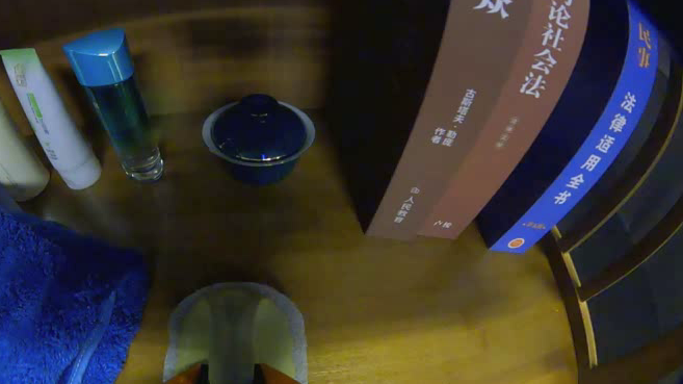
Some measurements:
Q: Is the folded blue towel at (2, 320) more than 3.4 cm from where the picture was taken? True or false?
A: true
Q: Is the dark blue lidded bowl at (259, 135) more than 30 cm from where the picture was taken? True or false?
A: false
Q: Is the wooden countertop at (423, 336) more than 8 cm from where the picture was taken? True or false?
A: true
Q: Is the spot at (70, 266) more than 20 cm from where the picture was taken? True or false?
A: false
Q: Is the spot at (215, 100) more than 20 cm from where the picture was taken? True or false?
A: true
